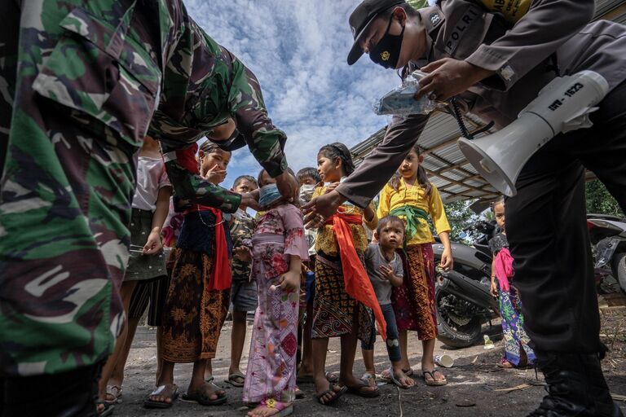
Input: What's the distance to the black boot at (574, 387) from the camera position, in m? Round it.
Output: 1.2
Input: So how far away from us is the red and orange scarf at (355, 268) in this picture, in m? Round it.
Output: 1.9
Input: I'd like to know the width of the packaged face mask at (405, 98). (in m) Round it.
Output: 0.1
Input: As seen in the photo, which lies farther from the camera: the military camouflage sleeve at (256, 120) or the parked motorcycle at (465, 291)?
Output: parked motorcycle
